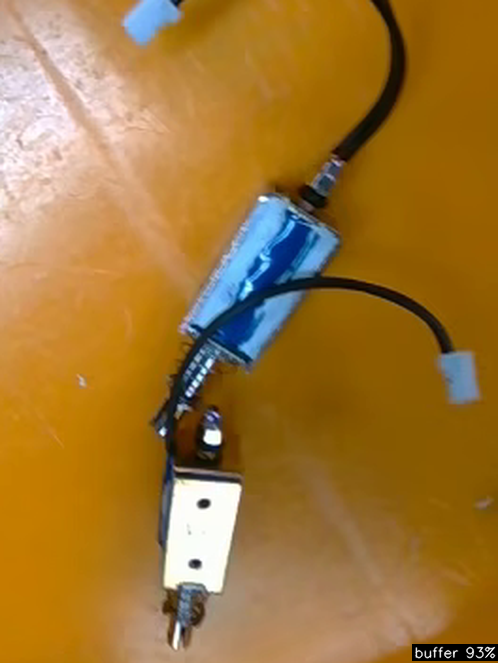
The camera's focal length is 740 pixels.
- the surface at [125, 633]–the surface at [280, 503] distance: 51 millimeters.
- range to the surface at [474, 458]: 158 millimeters.
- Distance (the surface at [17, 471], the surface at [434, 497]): 90 millimeters.
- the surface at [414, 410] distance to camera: 154 millimeters.
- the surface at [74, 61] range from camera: 132 millimeters.
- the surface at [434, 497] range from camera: 161 millimeters.
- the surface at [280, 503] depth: 161 millimeters.
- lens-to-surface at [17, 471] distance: 157 millimeters.
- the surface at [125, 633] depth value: 171 millimeters.
